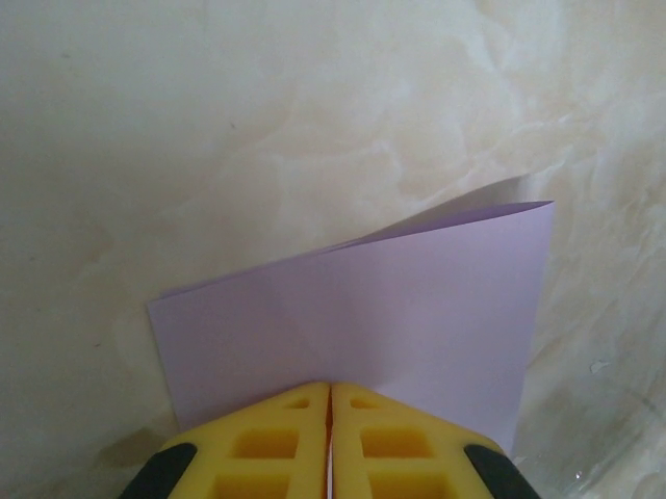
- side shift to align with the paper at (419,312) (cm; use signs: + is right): 2
